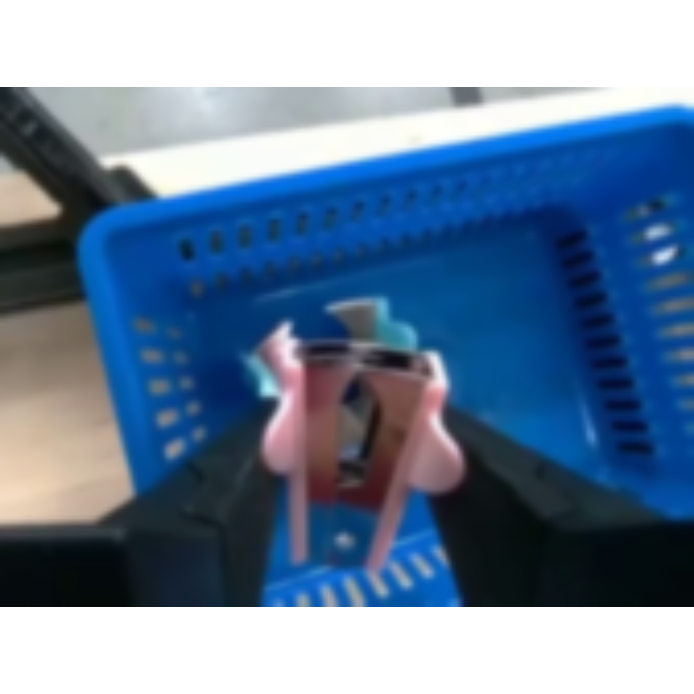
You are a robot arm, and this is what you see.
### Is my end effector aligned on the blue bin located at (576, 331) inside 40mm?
no

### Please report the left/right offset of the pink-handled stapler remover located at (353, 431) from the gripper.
1mm to the left

